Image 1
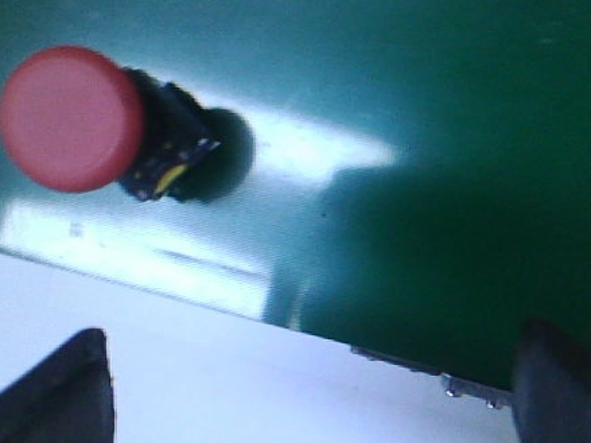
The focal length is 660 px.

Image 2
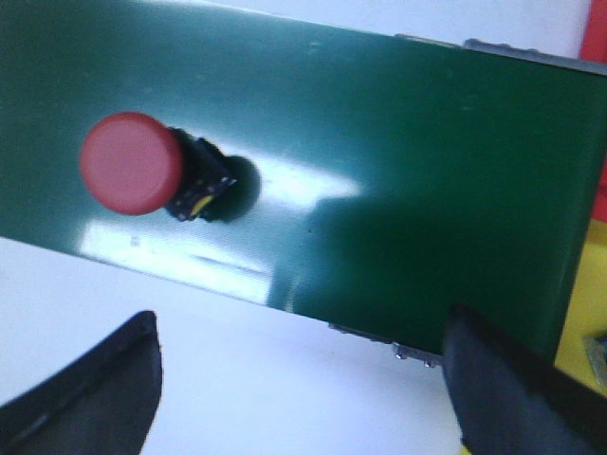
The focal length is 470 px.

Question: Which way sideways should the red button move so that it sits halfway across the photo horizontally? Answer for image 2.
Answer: right

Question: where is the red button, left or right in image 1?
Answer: left

